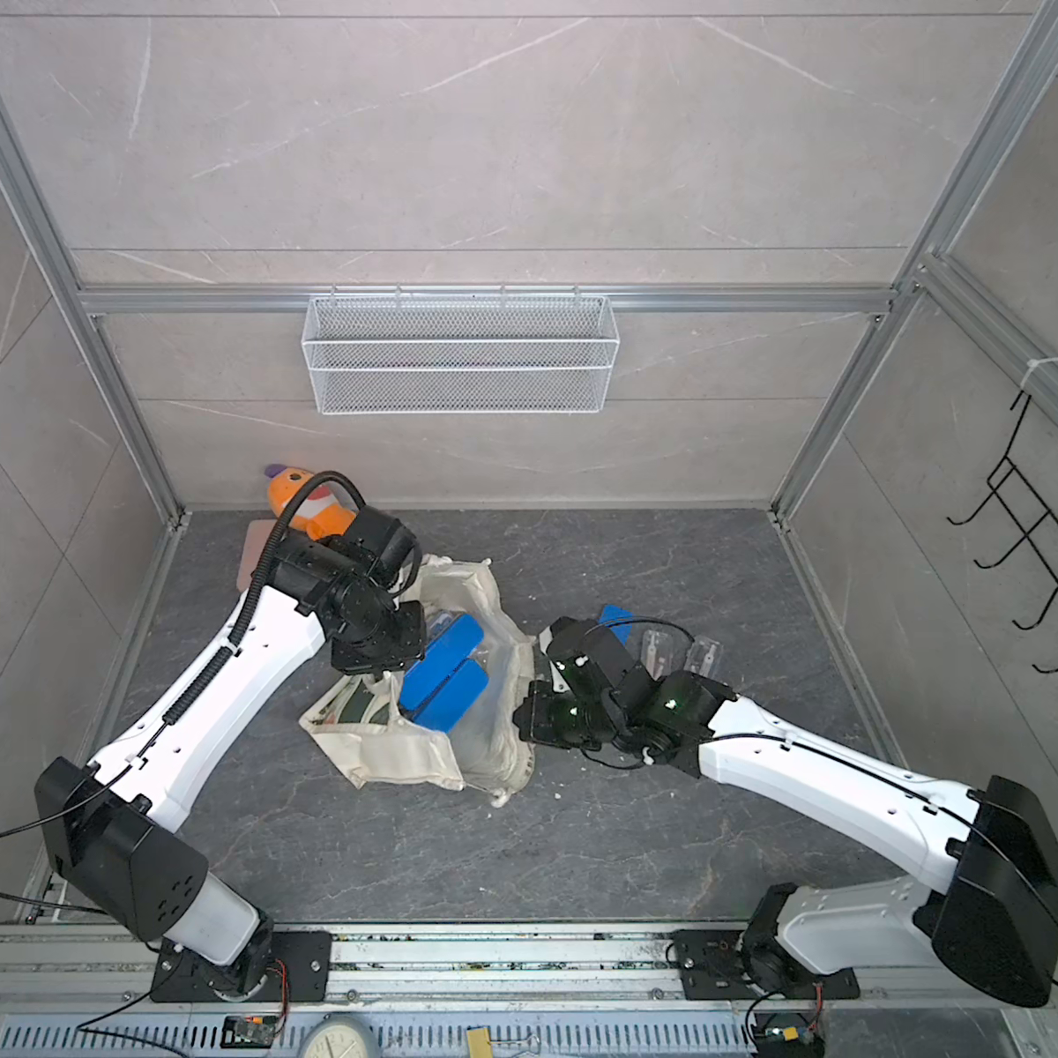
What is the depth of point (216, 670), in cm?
47.0
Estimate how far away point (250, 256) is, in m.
0.898
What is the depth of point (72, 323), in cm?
93.7
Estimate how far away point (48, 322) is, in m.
0.902
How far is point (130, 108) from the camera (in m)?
0.765
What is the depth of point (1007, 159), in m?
0.785
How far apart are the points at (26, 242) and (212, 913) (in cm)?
86.1
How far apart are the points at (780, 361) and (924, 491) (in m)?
0.289
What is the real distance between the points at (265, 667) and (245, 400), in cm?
72.9
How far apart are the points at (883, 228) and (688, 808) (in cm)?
83.6
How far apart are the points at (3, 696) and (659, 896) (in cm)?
85.7
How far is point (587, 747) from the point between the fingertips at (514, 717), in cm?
10.7
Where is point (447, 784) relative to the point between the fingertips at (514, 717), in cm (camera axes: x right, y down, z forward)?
-8.3, 5.8, -7.5
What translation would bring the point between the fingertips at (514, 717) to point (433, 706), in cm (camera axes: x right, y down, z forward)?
-10.4, 0.9, 10.1
